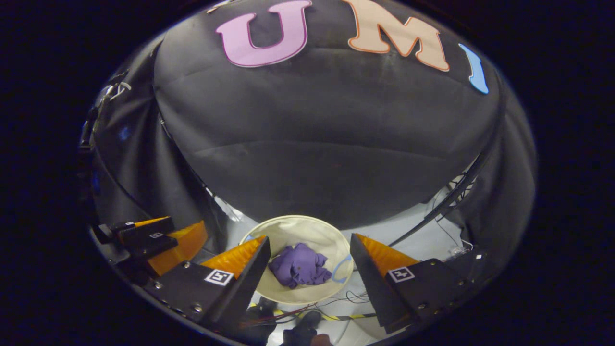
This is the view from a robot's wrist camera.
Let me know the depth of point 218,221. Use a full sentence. The distance from the camera to point 218,221 comes out to 79.4 cm.
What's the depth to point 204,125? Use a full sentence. Looking through the camera, point 204,125 is about 39.2 cm away.
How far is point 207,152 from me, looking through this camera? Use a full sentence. From where the picture was taken, point 207,152 is about 46.5 cm away.
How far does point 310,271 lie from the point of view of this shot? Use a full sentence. From the viewpoint of this photo, point 310,271 is 55.9 cm away.
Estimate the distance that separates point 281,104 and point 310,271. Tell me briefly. Straight-line distance, point 281,104 to point 310,271: 73.0 cm.
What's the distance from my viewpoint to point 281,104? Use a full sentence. The distance from the camera to point 281,104 is 38.4 cm.
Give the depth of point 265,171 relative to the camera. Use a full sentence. Seen from the camera, point 265,171 lies at a depth of 56.6 cm.
